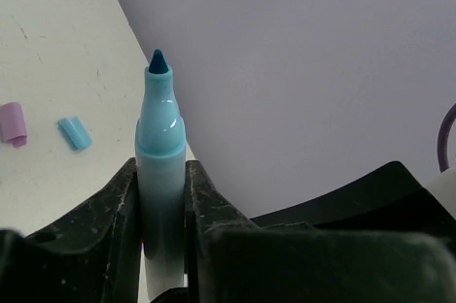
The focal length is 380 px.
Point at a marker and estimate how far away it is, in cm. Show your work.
Location: (159, 135)
Edges: (137, 174), (184, 174)
Span in pixels = 184 - 137 = 47 px
Actual span ≈ 1.3 cm
Distance from the camera = focal length · actual span / span in pixels = 380 · 1.3 / 47 = 10.5 cm
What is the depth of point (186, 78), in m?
0.762
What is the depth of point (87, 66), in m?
0.560
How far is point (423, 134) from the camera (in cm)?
60.6
